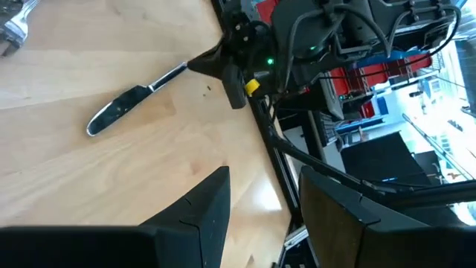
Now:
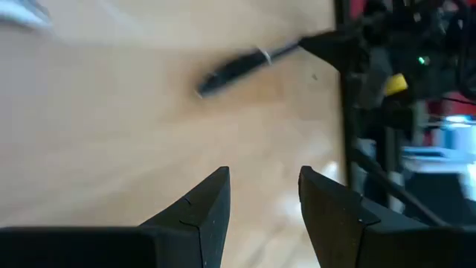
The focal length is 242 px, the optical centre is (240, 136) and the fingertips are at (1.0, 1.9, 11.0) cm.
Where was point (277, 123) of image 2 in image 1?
[174, 133]
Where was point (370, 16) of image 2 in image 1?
[228, 37]
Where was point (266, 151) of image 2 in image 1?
[167, 156]
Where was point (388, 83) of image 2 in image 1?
[245, 88]
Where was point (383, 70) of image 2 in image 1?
[232, 82]
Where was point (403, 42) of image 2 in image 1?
[247, 54]
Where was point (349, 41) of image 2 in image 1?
[216, 59]
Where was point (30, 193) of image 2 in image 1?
out of view
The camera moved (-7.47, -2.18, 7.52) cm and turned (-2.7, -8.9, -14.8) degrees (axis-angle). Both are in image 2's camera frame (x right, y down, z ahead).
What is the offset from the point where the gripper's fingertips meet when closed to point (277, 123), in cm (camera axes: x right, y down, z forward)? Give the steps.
In image 1: (174, 133)
Lens distortion: small
Corrected for the turn = (174, 133) rotated by (2.7, 8.9, 14.8) degrees = (217, 110)
Disparity in x = 217 - 277 = -60 px
Pixels from centre = 217 - 240 = -23 px
Depth = (focal length * move right - pixels from centre * move ahead) / disparity = (242 * (-7.47) - (-23) * 7.52) / (-60) = (-1807.74 - (-172.96)) / (-60) = -1634.78 / (-60) = 27.2 cm
Right of the camera = (x - centre x) * depth / focal length = (277 - 240) * 27.2 / 242 = 4.2 cm
Down from the camera = (y - centre y) * depth / focal length = (123 - 136) * 27.2 / 242 = -1.5 cm
From the fingertips = (right, down, depth) - fingertips = (4.2, -1.5, 27.2) - (1.0, 1.9, 11.0) = (3.2, -3.4, 16.2) cm
Between the fingers? no
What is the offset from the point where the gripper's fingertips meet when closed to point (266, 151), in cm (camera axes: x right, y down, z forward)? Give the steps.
In image 1: (167, 156)
Lens distortion: small
Corrected for the turn = (167, 156) rotated by (2.7, 8.9, 14.8) degrees = (205, 130)
Disparity in x = 205 - 266 = -61 px
Pixels from centre = 205 - 240 = -35 px
Depth = (focal length * move right - pixels from centre * move ahead) / disparity = (242 * (-7.47) - (-35) * 7.52) / (-61) = (-1807.74 - (-263.2)) / (-61) = -1544.54 / (-61) = 25.3 cm
Right of the camera = (x - centre x) * depth / focal length = (266 - 240) * 25.3 / 242 = 2.7 cm
Down from the camera = (y - centre y) * depth / focal length = (151 - 136) * 25.3 / 242 = 1.6 cm
From the fingertips = (right, down, depth) - fingertips = (2.7, 1.6, 25.3) - (1.0, 1.9, 11.0) = (1.7, -0.3, 14.3) cm
Between the fingers? no
